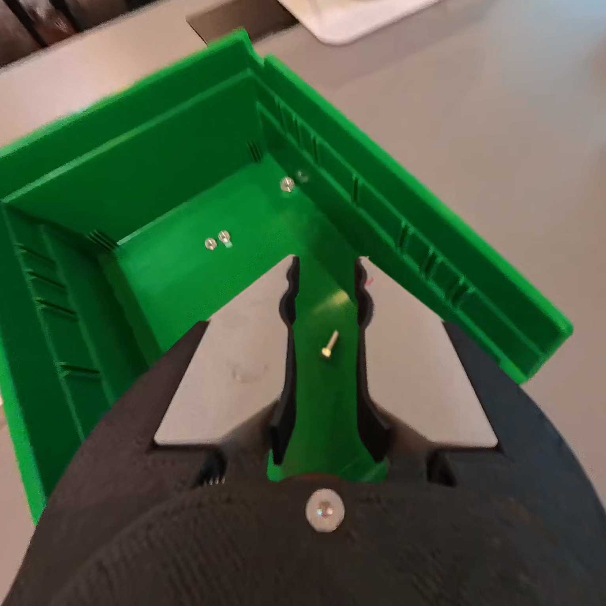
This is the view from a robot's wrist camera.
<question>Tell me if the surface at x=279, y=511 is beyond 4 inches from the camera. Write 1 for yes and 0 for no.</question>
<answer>0</answer>
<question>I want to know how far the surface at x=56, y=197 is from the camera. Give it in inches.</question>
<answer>9.6 inches</answer>
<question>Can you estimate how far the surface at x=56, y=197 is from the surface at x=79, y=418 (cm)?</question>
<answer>16.7 centimetres</answer>
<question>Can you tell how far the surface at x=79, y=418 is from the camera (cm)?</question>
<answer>17.0 centimetres</answer>
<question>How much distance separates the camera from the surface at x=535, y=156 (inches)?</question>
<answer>10.5 inches</answer>
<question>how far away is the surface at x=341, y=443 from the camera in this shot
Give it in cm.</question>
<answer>21.5 centimetres</answer>
